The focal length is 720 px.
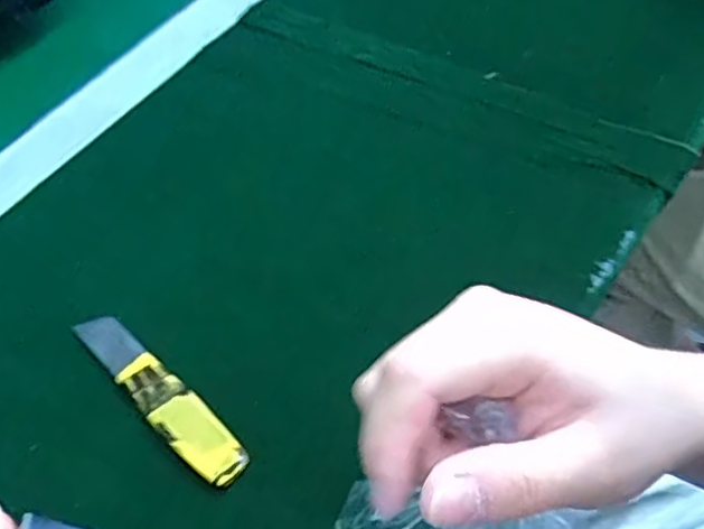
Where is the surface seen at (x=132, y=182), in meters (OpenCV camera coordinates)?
(-0.130, -0.049, 0.420)

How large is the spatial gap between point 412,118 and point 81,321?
222 millimetres

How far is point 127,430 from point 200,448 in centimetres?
3.7

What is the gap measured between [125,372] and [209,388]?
0.042 metres

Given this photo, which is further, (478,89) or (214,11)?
(214,11)

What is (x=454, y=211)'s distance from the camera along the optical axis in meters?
0.406

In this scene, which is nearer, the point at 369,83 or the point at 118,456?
the point at 118,456

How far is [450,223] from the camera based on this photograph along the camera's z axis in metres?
0.402

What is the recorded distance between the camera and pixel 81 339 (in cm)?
35.6

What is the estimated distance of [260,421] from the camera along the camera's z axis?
33.1cm

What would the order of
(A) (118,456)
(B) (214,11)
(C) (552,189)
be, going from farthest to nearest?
1. (B) (214,11)
2. (C) (552,189)
3. (A) (118,456)

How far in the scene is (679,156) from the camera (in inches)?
15.64

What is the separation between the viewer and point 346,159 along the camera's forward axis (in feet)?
1.408

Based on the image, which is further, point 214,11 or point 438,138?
point 214,11

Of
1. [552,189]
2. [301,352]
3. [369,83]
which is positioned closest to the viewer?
[301,352]

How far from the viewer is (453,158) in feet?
1.371

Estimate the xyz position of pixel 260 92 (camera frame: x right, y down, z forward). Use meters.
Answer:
(-0.059, -0.110, 0.458)

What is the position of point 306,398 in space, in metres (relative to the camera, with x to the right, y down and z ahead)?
(-0.022, 0.064, 0.341)

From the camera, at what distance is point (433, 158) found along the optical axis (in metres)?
0.421

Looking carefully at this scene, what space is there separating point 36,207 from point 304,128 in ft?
0.549

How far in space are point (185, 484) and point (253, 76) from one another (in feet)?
0.875

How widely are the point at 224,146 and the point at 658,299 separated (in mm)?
499

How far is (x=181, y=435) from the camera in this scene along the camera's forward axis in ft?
1.058
